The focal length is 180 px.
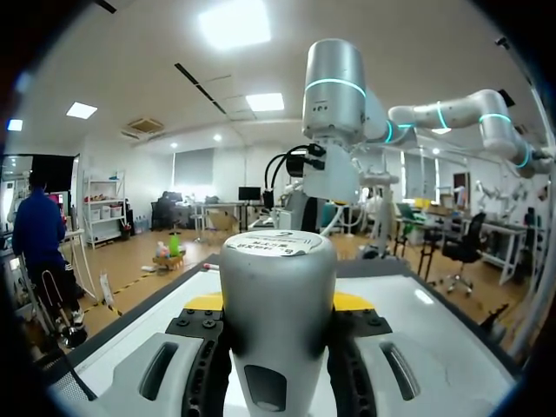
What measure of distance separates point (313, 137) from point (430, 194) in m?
4.985

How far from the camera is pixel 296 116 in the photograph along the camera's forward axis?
3468mm

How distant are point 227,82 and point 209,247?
9.529 feet

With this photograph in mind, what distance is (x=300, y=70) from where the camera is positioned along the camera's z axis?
1866 millimetres

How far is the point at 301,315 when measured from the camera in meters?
0.068

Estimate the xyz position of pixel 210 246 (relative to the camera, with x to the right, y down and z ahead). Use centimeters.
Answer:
(-141.5, 61.5, 340.1)

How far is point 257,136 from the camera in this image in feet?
14.523

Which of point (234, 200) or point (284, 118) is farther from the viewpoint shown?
point (234, 200)

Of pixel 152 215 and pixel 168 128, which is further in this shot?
pixel 152 215

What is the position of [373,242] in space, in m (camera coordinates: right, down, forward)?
(1.126, 0.342, 2.056)

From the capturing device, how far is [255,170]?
5.044 metres

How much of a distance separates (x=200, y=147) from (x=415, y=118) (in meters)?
5.516

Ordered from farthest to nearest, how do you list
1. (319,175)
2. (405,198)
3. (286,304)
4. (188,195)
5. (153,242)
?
(188,195)
(405,198)
(153,242)
(319,175)
(286,304)

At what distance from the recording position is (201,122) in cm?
340.8

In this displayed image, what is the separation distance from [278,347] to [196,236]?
4.515m

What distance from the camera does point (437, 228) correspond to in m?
1.406

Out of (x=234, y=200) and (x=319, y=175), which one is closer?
(x=319, y=175)

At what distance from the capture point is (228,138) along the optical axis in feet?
14.484

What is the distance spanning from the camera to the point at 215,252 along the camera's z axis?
3.058 meters

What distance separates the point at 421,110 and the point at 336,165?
0.541 meters

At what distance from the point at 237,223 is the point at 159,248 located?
203.8cm

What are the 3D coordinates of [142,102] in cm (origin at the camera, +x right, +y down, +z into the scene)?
(-234.6, -188.7, 197.3)

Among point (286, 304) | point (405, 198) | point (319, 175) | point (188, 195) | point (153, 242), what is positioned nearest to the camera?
point (286, 304)
